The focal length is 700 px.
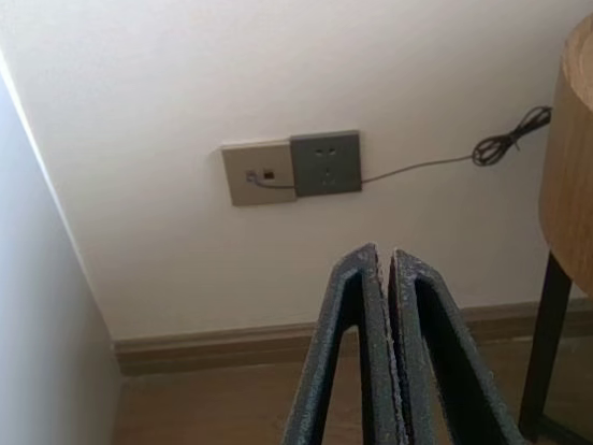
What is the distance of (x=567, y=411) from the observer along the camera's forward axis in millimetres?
1058

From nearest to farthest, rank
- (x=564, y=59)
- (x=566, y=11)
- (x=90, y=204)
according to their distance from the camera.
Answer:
(x=564, y=59) < (x=566, y=11) < (x=90, y=204)

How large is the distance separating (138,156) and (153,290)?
0.260m

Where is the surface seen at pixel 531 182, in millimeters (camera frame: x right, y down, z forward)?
(339, -57, 1004)

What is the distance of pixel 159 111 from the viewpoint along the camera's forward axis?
37.07 inches

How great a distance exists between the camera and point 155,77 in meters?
0.911

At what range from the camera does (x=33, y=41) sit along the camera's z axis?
2.891ft

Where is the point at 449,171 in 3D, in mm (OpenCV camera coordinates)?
(218, -71, 995)

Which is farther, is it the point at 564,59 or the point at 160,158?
the point at 160,158

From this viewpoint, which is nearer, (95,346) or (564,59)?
(564,59)

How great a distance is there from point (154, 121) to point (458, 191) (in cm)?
43.7

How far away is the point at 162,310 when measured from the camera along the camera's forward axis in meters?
1.177

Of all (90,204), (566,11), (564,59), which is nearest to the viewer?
(564,59)

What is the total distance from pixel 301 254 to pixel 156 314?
28.1 centimetres

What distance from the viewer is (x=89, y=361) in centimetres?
109.1

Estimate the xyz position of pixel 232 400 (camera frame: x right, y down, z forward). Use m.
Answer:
(-0.108, 0.301, 1.161)

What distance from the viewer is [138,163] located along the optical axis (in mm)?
993

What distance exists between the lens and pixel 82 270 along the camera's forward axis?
3.647 feet

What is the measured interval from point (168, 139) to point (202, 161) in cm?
5.6

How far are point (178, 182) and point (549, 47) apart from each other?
52.4 cm

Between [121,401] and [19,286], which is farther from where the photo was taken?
[121,401]

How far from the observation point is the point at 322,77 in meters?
0.906

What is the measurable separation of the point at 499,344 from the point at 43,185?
77.6 cm
